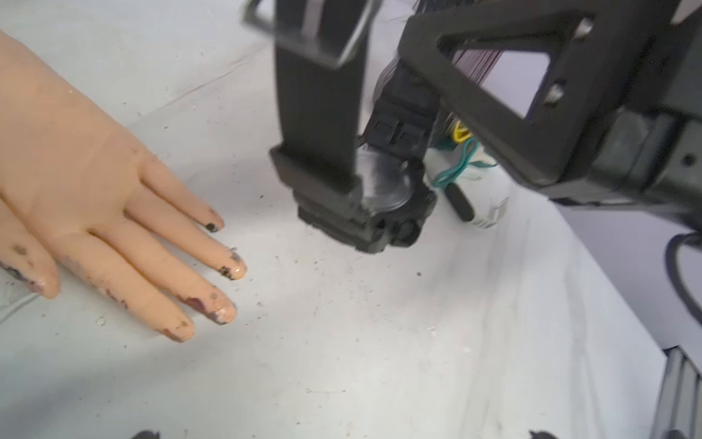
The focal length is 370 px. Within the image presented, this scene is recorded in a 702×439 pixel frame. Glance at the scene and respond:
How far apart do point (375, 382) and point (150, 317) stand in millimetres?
143

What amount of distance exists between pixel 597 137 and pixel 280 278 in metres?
0.187

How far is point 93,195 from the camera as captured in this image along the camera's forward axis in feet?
0.584

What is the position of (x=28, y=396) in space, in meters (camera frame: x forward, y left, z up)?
(0.145, 0.131, -0.068)

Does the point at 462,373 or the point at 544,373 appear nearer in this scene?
the point at 462,373

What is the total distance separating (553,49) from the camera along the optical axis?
0.478 feet

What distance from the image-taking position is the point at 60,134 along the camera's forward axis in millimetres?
180

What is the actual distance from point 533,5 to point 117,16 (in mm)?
296

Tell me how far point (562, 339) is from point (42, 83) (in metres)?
0.477

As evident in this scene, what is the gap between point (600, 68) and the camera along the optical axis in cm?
12.3

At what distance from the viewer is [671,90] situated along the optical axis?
0.097m

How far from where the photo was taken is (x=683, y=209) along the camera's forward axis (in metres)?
0.100

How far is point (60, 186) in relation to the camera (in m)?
0.170

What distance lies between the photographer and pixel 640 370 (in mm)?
470

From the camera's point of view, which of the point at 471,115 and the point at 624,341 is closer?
the point at 471,115

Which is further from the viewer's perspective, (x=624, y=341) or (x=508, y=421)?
(x=624, y=341)

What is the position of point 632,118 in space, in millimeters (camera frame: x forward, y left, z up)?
(102, -76, 25)

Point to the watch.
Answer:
[360, 198]
